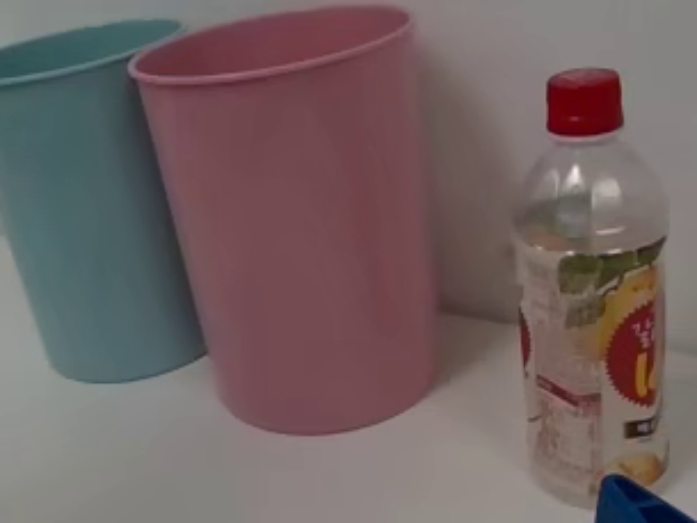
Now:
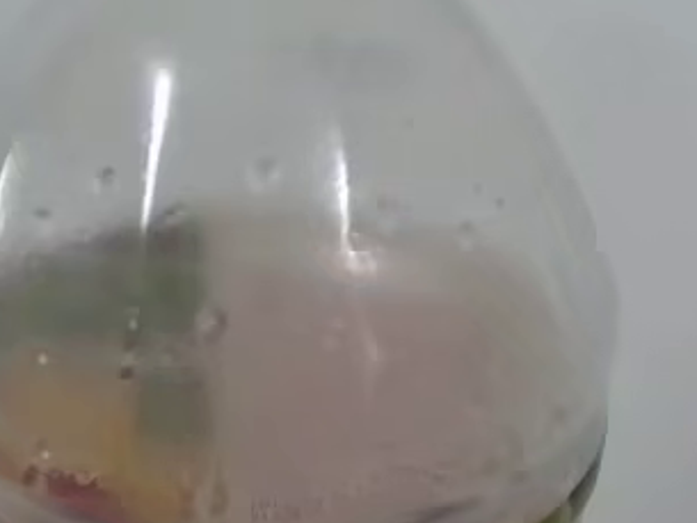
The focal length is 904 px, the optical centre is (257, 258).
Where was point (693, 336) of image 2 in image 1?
out of view
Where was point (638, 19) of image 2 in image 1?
out of view
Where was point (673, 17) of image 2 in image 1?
out of view
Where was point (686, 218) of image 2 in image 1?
out of view
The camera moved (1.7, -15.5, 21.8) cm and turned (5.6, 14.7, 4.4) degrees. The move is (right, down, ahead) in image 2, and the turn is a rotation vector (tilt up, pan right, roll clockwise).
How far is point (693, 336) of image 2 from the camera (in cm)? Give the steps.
Same point in image 1: out of view, so can't triangulate
Estimated depth ~ 26.7 cm
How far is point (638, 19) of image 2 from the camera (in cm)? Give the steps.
Same point in image 1: out of view, so can't triangulate
Estimated depth ~ 24.2 cm
